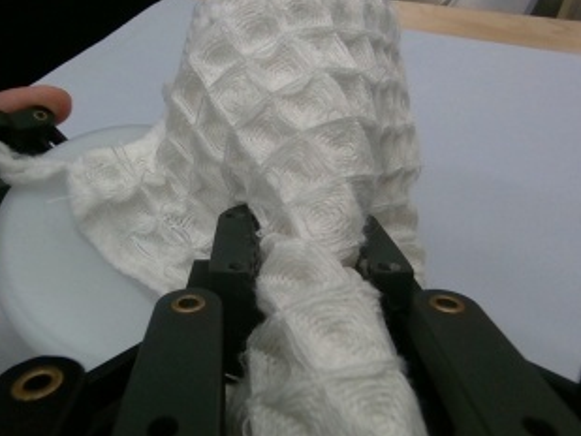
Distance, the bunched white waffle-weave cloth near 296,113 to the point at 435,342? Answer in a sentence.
The 3D distance between the bunched white waffle-weave cloth near 296,113 and the point at 435,342 comes to 5.4 centimetres.
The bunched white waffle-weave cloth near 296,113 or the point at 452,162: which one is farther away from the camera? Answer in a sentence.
In terms of distance to the camera, between the bunched white waffle-weave cloth near 296,113 and the point at 452,162 the larger belongs to the point at 452,162.
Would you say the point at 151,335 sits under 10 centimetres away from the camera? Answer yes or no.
Yes.
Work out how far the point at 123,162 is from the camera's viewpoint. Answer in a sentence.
The distance from the camera to the point at 123,162 is 13.8 centimetres.
